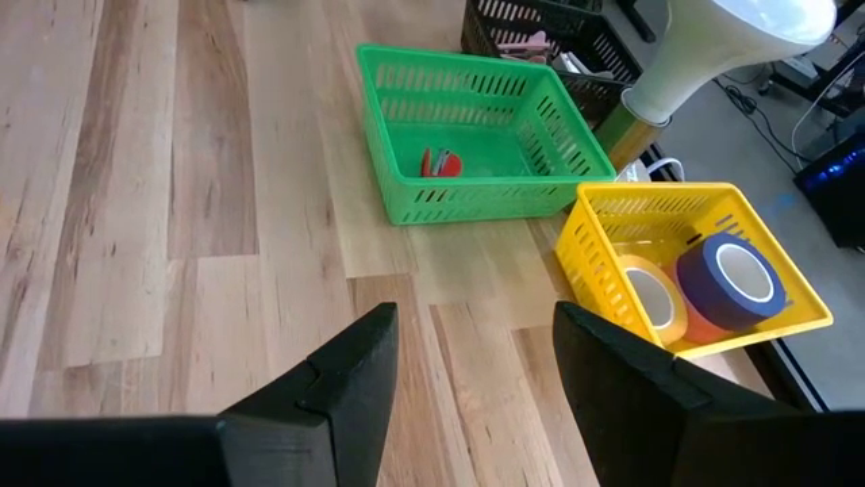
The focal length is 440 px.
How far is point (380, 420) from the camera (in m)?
0.09
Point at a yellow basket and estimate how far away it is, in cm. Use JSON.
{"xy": [603, 263], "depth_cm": 25.0}
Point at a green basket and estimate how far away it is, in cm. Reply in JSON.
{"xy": [465, 129], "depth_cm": 34.0}
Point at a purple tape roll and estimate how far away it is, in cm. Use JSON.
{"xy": [731, 282], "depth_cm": 27.4}
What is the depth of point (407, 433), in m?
0.21
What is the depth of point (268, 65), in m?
0.32
